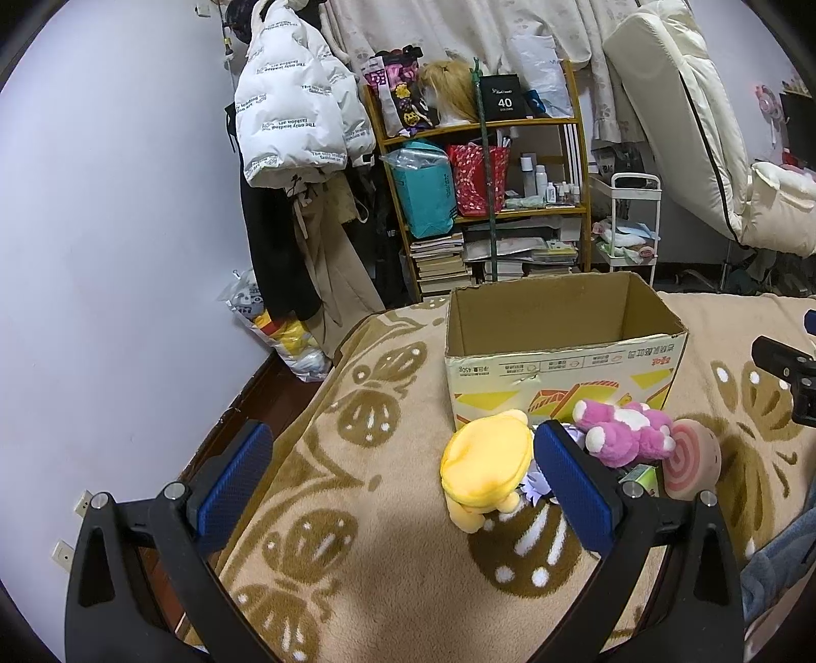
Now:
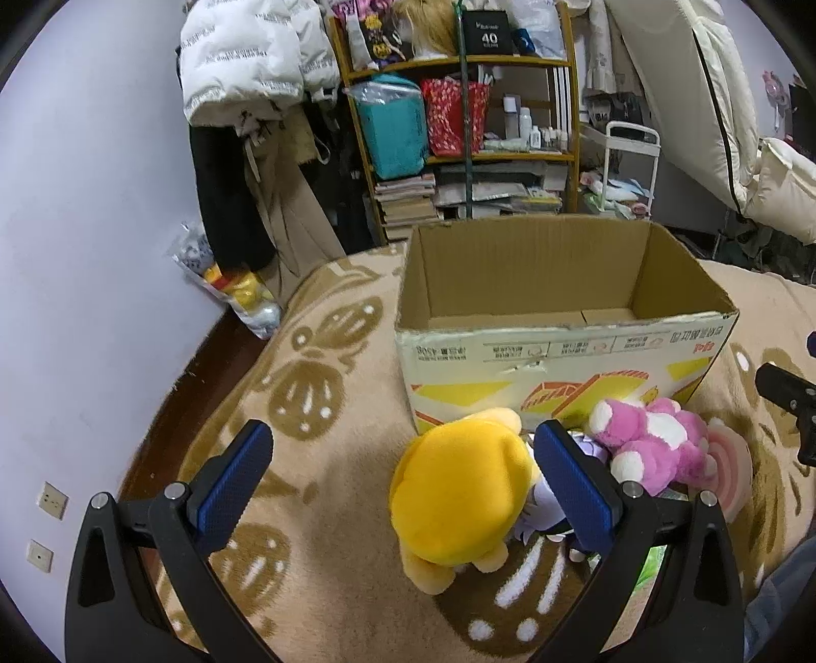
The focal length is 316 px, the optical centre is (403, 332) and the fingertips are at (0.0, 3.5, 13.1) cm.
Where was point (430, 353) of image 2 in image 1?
[467, 371]
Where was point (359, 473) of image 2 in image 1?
[413, 466]
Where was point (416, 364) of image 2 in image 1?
[458, 379]
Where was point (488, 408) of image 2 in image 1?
[505, 410]
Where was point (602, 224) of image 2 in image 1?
[590, 278]
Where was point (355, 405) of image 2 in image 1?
[408, 420]
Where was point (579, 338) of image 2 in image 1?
[559, 358]
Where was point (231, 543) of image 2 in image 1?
[306, 525]
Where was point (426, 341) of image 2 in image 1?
[464, 363]
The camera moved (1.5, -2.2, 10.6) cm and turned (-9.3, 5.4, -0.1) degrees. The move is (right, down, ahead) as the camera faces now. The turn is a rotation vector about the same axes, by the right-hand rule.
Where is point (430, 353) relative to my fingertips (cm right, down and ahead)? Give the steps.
In image 1: (467, 371)
Lens distortion: small
Without the rotation = (467, 371) rotated by (9.3, -5.4, 0.1) degrees = (436, 319)
Parallax in y = 319 - 353 = -34 px
Pixels from centre = 319 - 332 = -13 px
Depth = (focal length * move down - pixels from centre * move ahead) / parallax = (316 * (-2.2) - (-13) * 10.6) / (-34) = (-695.2 - (-137.8)) / (-34) = -557.4 / (-34) = 16.4 cm
Right of the camera = (x - centre x) * depth / focal length = (430 - 403) * 16.4 / 316 = 1.4 cm
Down from the camera = (y - centre y) * depth / focal length = (353 - 332) * 16.4 / 316 = 1.1 cm
From the fingertips = (right, down, depth) - fingertips = (1.4, 1.1, 16.4) - (0.0, 3.5, 13.1) = (1.4, -2.4, 3.3) cm
Between the fingers? no
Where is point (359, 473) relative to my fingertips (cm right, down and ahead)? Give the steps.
In image 1: (413, 466)
Lens distortion: small
Without the rotation = (413, 466) rotated by (9.3, -5.4, 0.1) degrees = (383, 409)
Parallax in y = 409 - 473 = -64 px
Pixels from centre = 409 - 332 = 77 px
Depth = (focal length * move down - pixels from centre * move ahead) / parallax = (316 * (-2.2) - 77 * 10.6) / (-64) = (-695.2 - 816.2) / (-64) = -1511.4 / (-64) = 23.6 cm
Right of the camera: about -3.5 cm
Down from the camera: about 11.4 cm
From the fingertips = (right, down, depth) - fingertips = (-3.5, 11.4, 23.6) - (0.0, 3.5, 13.1) = (-3.5, 7.9, 10.5) cm
Between the fingers? no
